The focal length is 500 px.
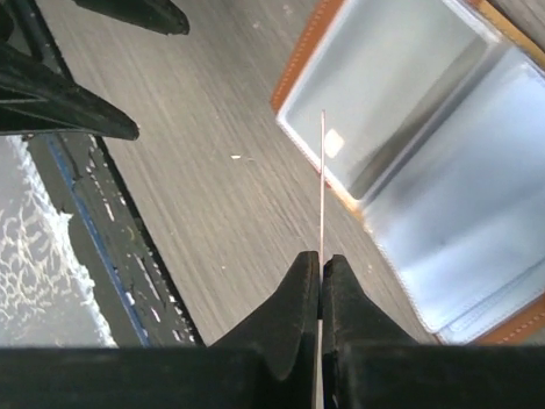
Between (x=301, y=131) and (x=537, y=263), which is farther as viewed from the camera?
(x=301, y=131)

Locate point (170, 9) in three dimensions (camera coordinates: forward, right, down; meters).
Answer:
(0.233, -0.045, -0.088)

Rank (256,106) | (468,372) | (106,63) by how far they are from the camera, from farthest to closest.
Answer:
(106,63)
(256,106)
(468,372)

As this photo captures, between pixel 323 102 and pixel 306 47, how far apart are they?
0.089 feet

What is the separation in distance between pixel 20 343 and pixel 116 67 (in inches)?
15.75

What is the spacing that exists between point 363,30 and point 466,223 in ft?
0.283

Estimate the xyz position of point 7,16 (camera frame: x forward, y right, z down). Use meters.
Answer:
(0.245, -0.121, -0.087)

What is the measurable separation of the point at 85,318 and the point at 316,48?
353 millimetres

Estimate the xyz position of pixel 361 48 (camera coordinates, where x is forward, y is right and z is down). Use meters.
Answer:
(0.200, 0.037, -0.063)

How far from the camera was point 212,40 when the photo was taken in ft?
0.923

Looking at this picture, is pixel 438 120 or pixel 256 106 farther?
pixel 256 106

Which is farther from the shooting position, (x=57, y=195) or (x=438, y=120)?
(x=57, y=195)

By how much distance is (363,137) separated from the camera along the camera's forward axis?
8.21 inches

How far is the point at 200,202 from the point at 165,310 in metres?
0.102

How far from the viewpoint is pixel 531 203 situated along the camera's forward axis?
0.163m

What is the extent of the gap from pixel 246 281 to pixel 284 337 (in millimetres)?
219

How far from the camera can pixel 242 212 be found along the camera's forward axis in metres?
0.292

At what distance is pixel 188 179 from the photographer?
32.3 centimetres

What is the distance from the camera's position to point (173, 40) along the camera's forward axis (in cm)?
30.6

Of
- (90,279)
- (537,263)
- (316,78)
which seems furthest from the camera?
(90,279)

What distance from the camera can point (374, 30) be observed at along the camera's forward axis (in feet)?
0.635

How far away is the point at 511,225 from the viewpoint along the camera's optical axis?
0.170m

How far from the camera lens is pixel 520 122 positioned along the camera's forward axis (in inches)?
6.30
